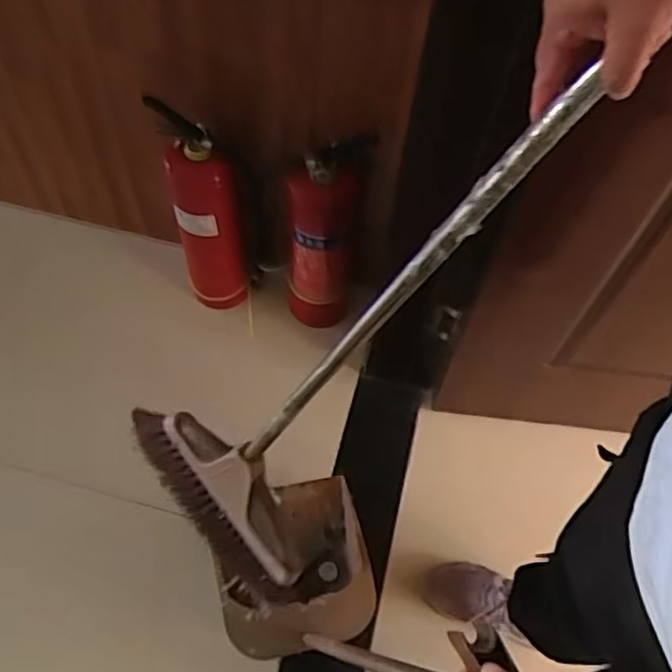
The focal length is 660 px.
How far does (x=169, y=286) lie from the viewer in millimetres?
1425

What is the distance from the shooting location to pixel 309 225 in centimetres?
118.6

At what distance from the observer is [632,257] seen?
2.813ft

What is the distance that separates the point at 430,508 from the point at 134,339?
2.389 ft

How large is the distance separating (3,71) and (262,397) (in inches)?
32.75

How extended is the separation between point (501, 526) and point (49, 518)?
2.678 feet

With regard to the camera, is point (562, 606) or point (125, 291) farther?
point (125, 291)

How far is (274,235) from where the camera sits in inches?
49.50

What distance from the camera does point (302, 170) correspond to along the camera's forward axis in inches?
44.13

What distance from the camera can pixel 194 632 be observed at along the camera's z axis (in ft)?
3.677

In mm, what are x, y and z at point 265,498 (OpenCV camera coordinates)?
(-89, 205, 834)

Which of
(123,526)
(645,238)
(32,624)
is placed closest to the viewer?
(645,238)

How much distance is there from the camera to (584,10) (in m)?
0.385

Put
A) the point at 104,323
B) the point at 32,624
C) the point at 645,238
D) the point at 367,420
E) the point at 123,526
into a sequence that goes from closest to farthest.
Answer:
the point at 645,238 → the point at 32,624 → the point at 123,526 → the point at 367,420 → the point at 104,323

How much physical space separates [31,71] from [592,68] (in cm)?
115.2

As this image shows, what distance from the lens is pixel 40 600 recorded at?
1080 mm

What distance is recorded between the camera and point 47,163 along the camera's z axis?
1500 millimetres

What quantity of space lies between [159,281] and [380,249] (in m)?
0.495

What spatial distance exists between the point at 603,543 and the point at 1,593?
925mm

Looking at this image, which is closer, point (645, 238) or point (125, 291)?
point (645, 238)

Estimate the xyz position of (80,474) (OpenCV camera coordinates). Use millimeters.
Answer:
(-570, 309, 1472)

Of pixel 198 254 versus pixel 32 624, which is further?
pixel 198 254

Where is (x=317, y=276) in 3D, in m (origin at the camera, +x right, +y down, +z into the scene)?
(-0.035, -0.111, 1.236)
